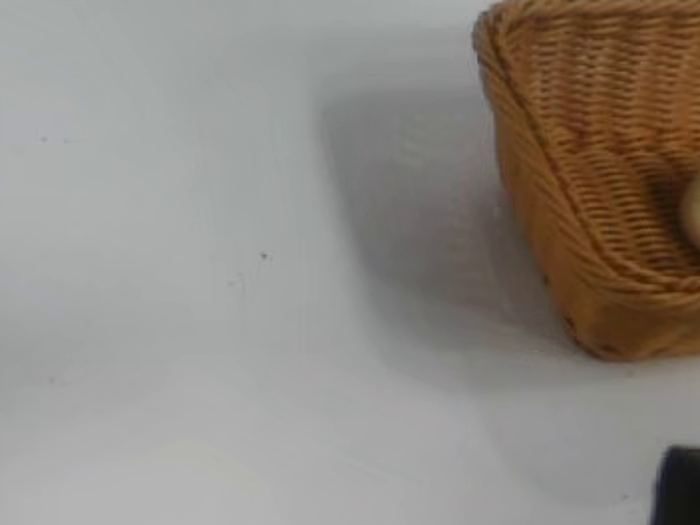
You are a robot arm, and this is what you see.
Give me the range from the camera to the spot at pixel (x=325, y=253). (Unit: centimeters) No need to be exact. approximately 50 centimeters
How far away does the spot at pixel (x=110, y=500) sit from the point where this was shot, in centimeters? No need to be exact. approximately 40 centimeters
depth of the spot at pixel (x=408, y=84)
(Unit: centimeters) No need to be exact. approximately 59 centimeters
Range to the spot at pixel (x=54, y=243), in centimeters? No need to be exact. approximately 48 centimeters
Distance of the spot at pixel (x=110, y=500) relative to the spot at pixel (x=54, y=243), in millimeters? approximately 139 millimeters
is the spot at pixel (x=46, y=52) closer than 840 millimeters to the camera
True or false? true
